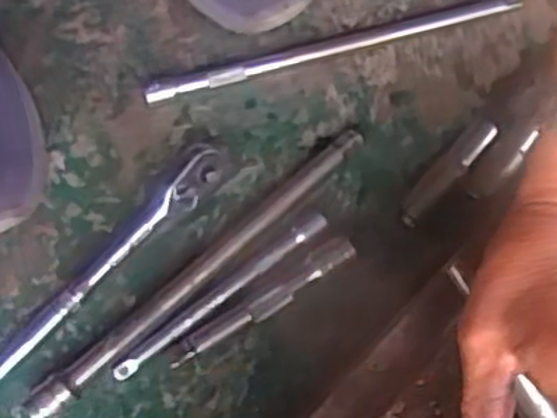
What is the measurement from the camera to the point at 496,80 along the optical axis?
0.55m

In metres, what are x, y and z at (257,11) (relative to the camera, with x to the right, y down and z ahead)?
(-0.013, -0.122, 0.538)

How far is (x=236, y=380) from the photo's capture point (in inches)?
19.60

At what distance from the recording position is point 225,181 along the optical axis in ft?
1.74

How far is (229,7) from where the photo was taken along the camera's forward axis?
537 millimetres

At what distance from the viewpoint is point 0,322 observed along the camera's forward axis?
1.673ft

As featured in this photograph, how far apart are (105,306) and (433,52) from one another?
26.4cm

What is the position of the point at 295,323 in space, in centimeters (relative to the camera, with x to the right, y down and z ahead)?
(1.0, 6.8, 51.2)

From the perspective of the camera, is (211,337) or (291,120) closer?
(211,337)

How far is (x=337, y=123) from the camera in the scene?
1.801 ft

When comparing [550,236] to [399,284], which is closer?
[550,236]

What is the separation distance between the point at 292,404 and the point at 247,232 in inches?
4.13

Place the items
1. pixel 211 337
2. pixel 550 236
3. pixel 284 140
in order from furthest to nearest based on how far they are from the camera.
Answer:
pixel 284 140, pixel 211 337, pixel 550 236

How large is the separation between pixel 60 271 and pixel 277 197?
13.7cm

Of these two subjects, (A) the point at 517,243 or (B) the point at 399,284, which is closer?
(A) the point at 517,243

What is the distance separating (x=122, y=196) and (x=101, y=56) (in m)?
0.10

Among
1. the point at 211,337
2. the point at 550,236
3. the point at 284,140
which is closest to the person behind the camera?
the point at 550,236

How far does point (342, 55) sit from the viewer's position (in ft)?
1.85

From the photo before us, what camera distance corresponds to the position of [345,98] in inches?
21.76

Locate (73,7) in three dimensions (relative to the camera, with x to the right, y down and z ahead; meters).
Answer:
(-0.135, -0.132, 0.572)

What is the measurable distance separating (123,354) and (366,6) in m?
0.28

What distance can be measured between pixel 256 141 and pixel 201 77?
2.09 inches

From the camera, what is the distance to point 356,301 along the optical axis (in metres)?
0.52
